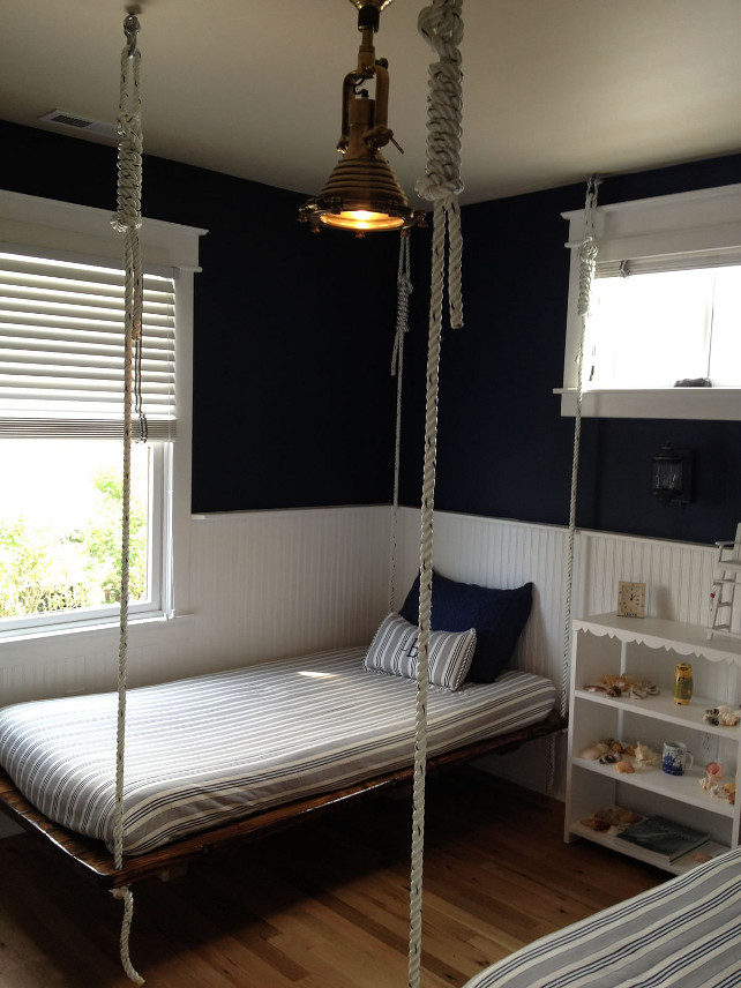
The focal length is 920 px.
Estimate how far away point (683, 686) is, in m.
3.60
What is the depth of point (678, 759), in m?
3.61
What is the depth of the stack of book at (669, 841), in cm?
362.7
